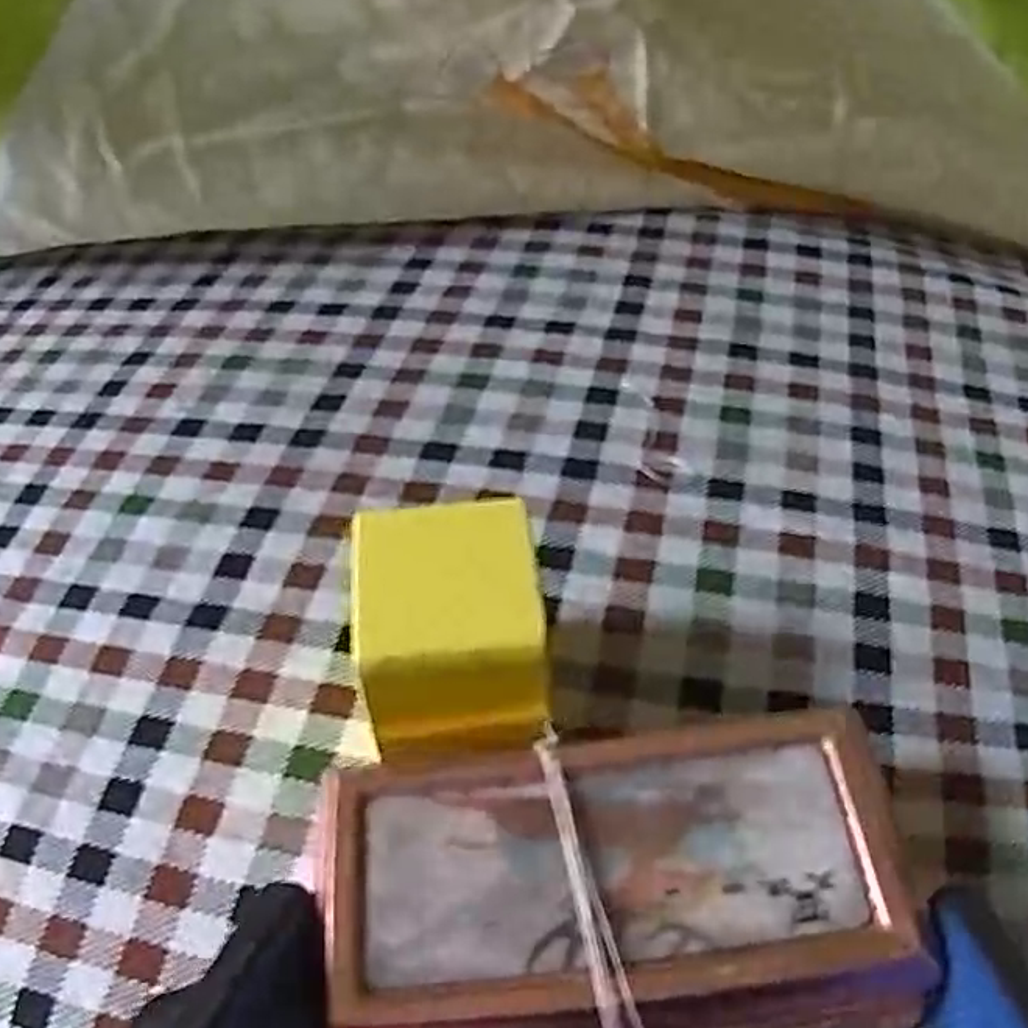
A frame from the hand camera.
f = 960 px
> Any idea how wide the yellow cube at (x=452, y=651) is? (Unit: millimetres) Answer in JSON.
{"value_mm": 25}
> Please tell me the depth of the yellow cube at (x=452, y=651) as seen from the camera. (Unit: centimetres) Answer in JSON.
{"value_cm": 11.7}
